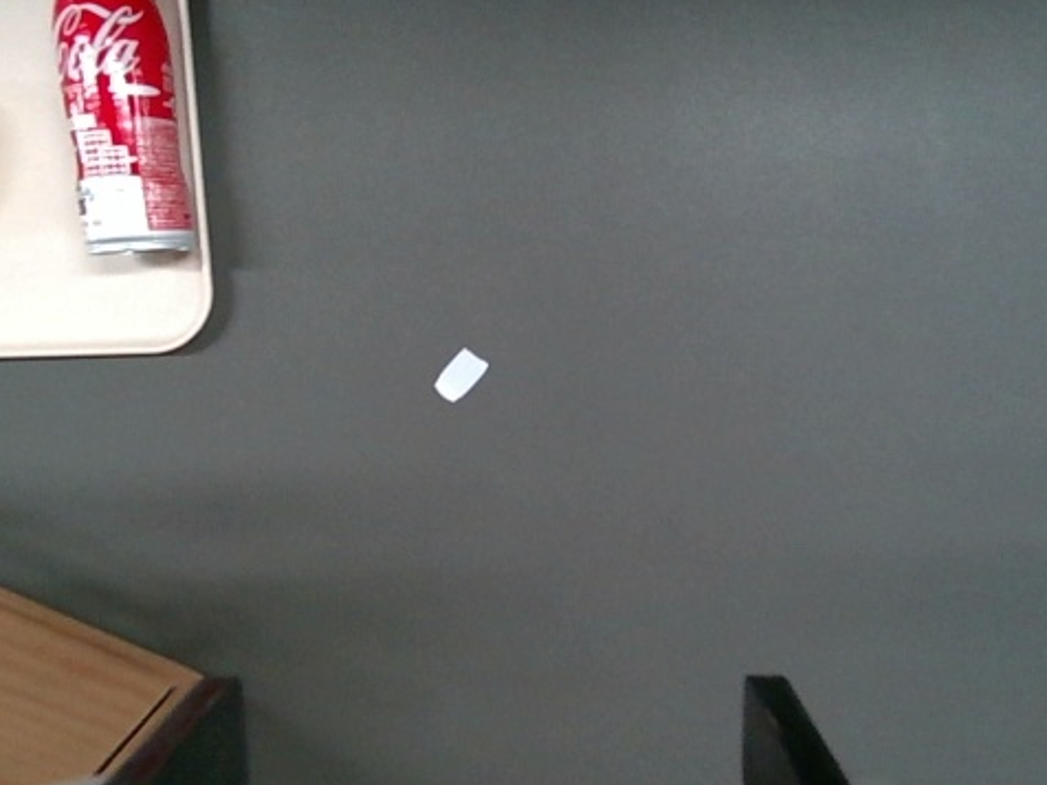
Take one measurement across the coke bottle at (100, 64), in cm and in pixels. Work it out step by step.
Physical size ≈ 5.0 cm
Edge pixels: (60, 70), (169, 55)
Size in pixels = √((169 - 60)² + (70 - 55)²) = 110 px
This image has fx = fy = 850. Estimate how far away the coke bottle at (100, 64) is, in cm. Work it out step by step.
Distance from the camera = focal length · physical size / size in pixels = 850 · 5.0 / 110 = 38.6 cm
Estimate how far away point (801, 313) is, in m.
0.472
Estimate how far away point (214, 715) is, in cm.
12.8
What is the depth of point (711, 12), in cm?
44.8
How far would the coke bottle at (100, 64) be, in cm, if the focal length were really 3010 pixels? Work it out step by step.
Distance from the camera = focal length · physical size / size in pixels = 3010 · 5.0 / 110 = 136.8 cm
